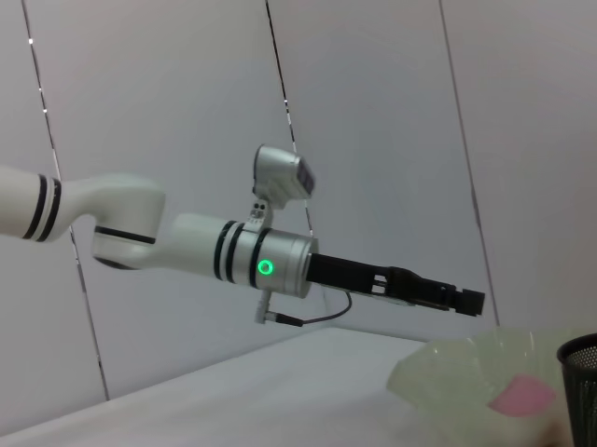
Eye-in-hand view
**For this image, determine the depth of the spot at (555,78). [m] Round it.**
0.58

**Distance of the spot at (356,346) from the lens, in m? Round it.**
0.88

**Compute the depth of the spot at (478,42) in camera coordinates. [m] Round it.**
0.65

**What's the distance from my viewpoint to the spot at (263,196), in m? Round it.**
0.55

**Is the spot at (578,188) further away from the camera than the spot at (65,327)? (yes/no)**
no

